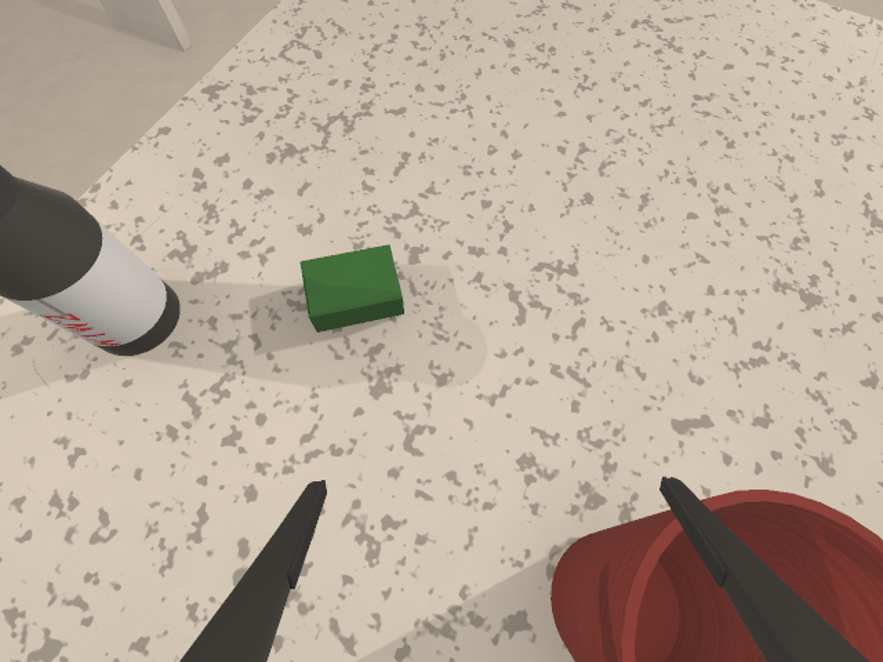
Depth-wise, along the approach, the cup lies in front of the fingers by 5.0 centimeters.
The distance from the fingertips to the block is 15.2 centimeters.
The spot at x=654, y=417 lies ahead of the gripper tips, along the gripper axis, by 11.8 centimeters.
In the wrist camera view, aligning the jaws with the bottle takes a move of 15.8 centimeters left and 2.7 centimeters up.
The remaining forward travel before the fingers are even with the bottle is 9.0 centimeters.
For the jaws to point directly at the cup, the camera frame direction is down.
